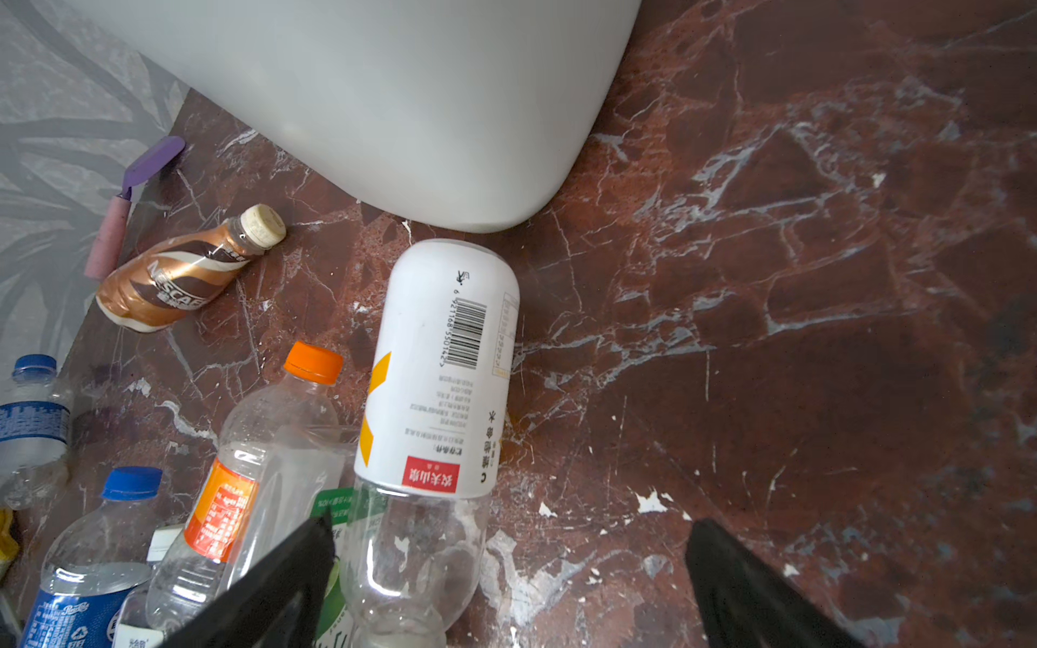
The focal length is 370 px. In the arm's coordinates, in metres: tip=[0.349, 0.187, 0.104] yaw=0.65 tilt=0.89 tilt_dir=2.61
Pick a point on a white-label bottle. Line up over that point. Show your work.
White-label bottle: pixel (444, 365)
Going straight down, the gripper lands at: (584, 500)
Offset right in the image ≈ -0.041 m
Offset up in the image ≈ 0.053 m
Image right, in the arm's axes = (cos(yaw), sin(yaw)) = (cos(0.65), sin(0.65)) = (0.796, 0.605)
Image up, in the arm's axes = (-sin(yaw), cos(yaw)) = (-0.605, 0.796)
Move = offset right * image right + offset up * image up = -0.041 * (0.796, 0.605) + 0.053 * (-0.605, 0.796) = (-0.065, 0.017) m
New position = tip + move = (0.349, 0.187) + (-0.065, 0.017) = (0.284, 0.204) m
Length of the move = sqrt((-0.065)^2 + 0.017^2) = 0.067 m
Lined up to begin with (within 0.02 m)? 0.067 >= 0.02, so no
